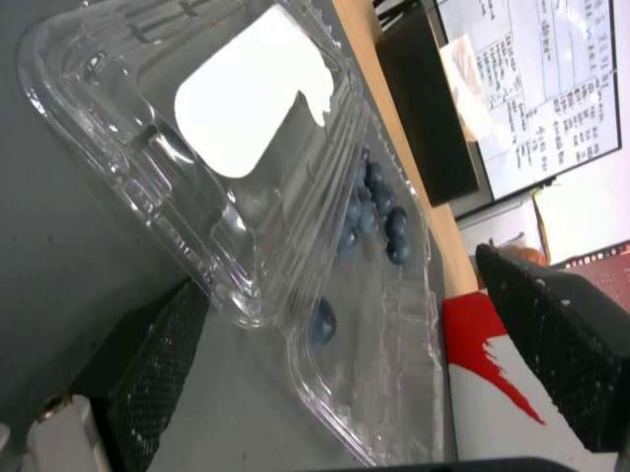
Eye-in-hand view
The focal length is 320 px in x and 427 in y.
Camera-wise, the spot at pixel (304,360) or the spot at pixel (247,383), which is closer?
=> the spot at pixel (247,383)
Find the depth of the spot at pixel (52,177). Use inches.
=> 3.5 in
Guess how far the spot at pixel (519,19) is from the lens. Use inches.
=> 81.6 in
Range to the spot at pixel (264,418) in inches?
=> 5.1 in
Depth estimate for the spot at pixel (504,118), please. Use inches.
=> 97.0 in
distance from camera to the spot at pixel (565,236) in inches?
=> 110.0 in
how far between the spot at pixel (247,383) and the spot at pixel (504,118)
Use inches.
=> 113.2 in
